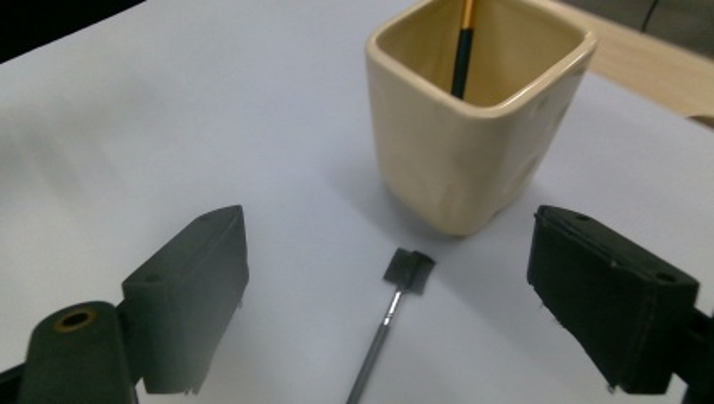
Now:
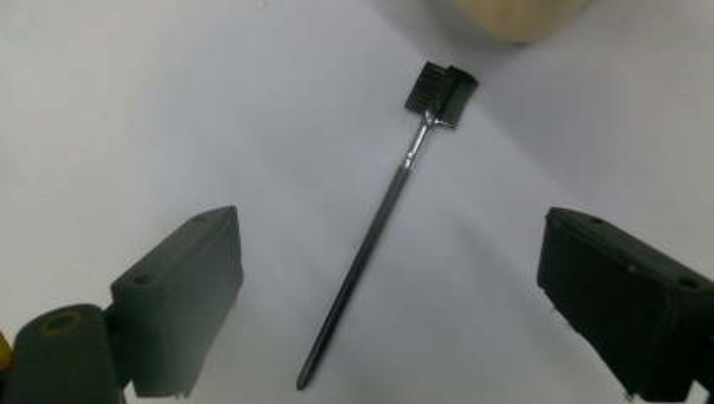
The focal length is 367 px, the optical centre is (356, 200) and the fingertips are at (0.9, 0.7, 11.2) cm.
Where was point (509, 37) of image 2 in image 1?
[452, 231]
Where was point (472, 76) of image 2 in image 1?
[430, 258]
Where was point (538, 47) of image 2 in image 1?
[473, 240]
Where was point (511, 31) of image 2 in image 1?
[453, 226]
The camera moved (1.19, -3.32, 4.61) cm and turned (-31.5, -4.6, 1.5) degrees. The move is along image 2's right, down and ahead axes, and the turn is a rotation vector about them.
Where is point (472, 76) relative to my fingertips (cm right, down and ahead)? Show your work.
In image 1: (430, 258)
Lens distortion: small
Without the rotation = (430, 258) rotated by (31.5, 4.6, -1.5) degrees = (467, 44)
Disparity in y = 44 - 76 = -32 px
Pixels from centre = 44 - 200 = -156 px
Depth = (focal length * move down - pixels from centre * move ahead) / disparity = (367 * (-3.32) - (-156) * 4.61) / (-32) = (-1218.44 - (-719.16)) / (-32) = -499.28 / (-32) = 15.6 cm
Right of the camera = (x - centre x) * depth / focal length = (472 - 356) * 15.6 / 367 = 4.9 cm
Down from the camera = (y - centre y) * depth / focal length = (76 - 200) * 15.6 / 367 = -5.3 cm
Offset = (right, down, depth) - fingertips = (4.9, -5.3, 15.6) - (0.9, 0.7, 11.2) = (4.0, -6.0, 4.4) cm
Between the fingers? no
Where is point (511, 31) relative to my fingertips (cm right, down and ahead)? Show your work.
In image 1: (453, 226)
Lens distortion: small, but there's too little parallax to triangulate reliably
Estimated depth ~ 14.4 cm
Right of the camera = (x - centre x) * depth / focal length = (511 - 356) * 14.4 / 367 = 6.1 cm
Down from the camera = (y - centre y) * depth / focal length = (31 - 200) * 14.4 / 367 = -6.6 cm
Offset = (right, down, depth) - fingertips = (6.1, -6.6, 14.4) - (0.9, 0.7, 11.2) = (5.2, -7.3, 3.2) cm
Between the fingers? no
